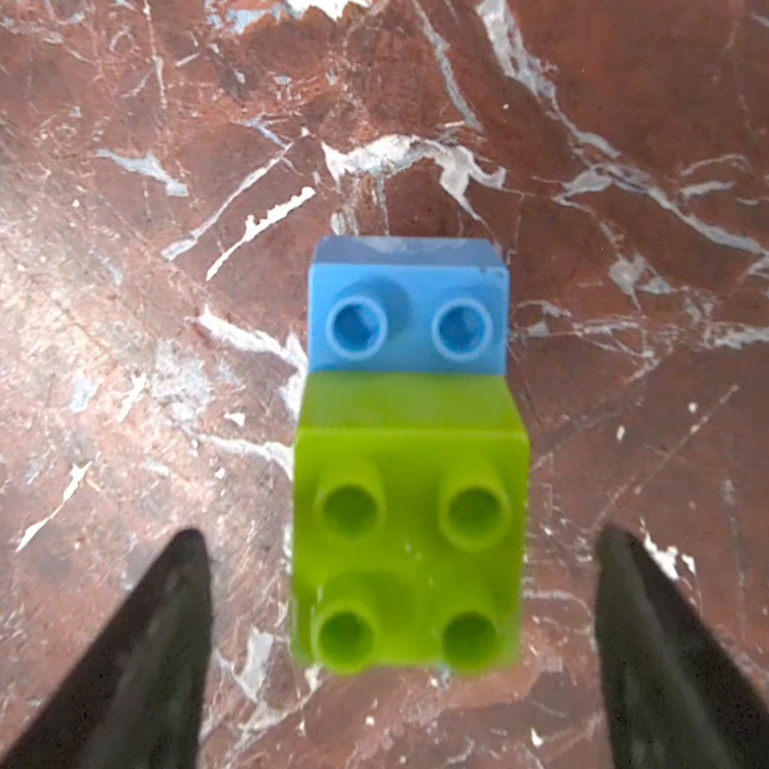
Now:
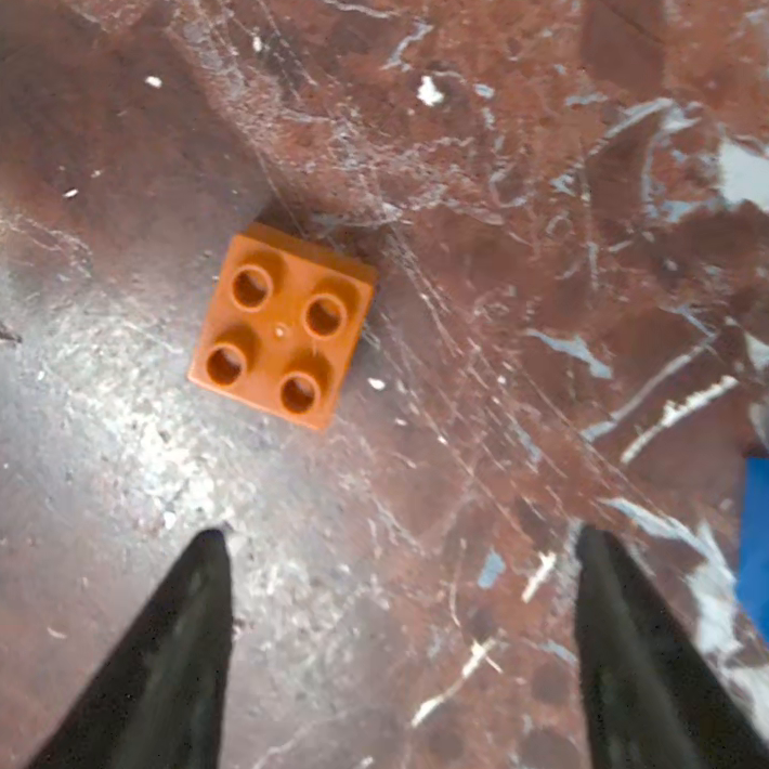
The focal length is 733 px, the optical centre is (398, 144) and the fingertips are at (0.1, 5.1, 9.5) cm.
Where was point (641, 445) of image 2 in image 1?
[224, 261]
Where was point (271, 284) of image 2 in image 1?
out of view
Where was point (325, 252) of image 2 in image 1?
out of view
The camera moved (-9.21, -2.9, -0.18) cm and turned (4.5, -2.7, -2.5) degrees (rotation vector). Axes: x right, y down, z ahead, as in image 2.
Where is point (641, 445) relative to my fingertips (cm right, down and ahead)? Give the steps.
Same point in image 1: (224, 261)
Lens distortion: small
Without the rotation = (224, 261) rotated by (-4.5, 2.7, 2.5) degrees = (252, 312)
Disparity in x = 252 - 641 = -389 px
Pixels from centre = 252 - 398 = -146 px
Depth = (focal length * move right - pixels from centre * move ahead) / disparity = (733 * (-9.21) - (-146) * (-0.18)) / (-389) = (-6750.93 - 26.28) / (-389) = -6777.21 / (-389) = 17.4 cm
Right of the camera: about 5.8 cm
Down from the camera: about 6.7 cm
Offset = (right, down, depth) - fingertips = (5.8, 6.7, 17.4) - (0.1, 5.1, 9.5) = (5.7, 1.6, 7.9) cm
If I closed now, would that point be between the fingertips? no
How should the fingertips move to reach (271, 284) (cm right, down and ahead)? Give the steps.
Same point in image 1: out of view, so can't triangulate
Depth by eye: about 15.0 cm
Right of the camera: about -2.6 cm
Down from the camera: about 2.7 cm
Offset = (right, down, depth) - fingertips = (-2.6, 2.7, 15.0) - (0.1, 5.1, 9.5) = (-2.7, -2.4, 5.5) cm
If I closed now, would that point be between the fingertips? no
